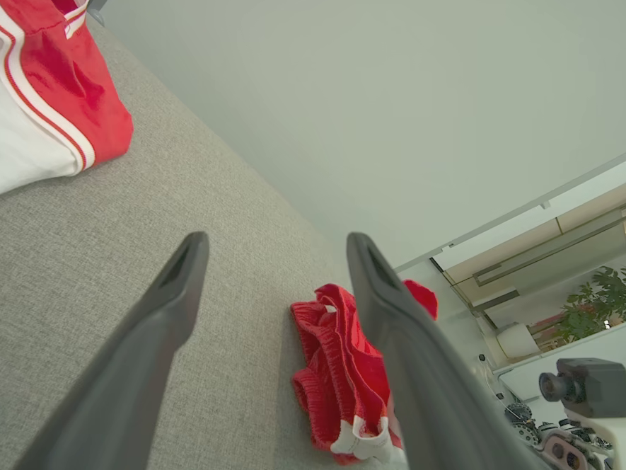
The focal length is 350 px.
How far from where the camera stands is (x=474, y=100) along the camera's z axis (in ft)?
2.387

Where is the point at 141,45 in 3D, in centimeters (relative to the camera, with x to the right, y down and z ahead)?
(-30.9, -34.6, 58.1)

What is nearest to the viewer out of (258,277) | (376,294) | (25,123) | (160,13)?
(376,294)

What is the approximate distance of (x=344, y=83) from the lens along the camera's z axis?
2.200 ft

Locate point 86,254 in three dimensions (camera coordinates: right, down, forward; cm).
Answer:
(-13.2, 1.2, 18.7)

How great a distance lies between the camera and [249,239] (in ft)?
1.116

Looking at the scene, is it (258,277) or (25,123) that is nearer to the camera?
(25,123)

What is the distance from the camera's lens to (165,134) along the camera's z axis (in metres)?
0.315

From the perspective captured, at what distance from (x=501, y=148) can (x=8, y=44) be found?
870 millimetres

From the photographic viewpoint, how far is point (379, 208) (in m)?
0.874

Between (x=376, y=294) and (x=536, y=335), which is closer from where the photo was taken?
(x=376, y=294)

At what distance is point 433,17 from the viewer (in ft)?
2.029

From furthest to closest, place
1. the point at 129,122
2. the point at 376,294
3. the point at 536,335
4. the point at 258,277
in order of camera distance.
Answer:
the point at 536,335 → the point at 258,277 → the point at 129,122 → the point at 376,294

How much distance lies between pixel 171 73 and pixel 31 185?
533 mm

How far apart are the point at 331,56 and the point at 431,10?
18.3 cm

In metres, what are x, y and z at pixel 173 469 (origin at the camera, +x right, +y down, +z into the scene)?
(-0.077, 0.131, 0.183)

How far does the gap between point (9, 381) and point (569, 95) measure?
959 mm

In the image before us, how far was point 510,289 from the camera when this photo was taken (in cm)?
404.4

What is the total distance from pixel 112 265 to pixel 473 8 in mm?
714

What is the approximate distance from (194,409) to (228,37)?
1.991ft

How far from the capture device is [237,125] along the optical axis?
0.698 metres

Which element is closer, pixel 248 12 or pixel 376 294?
pixel 376 294

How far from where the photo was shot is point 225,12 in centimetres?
56.7
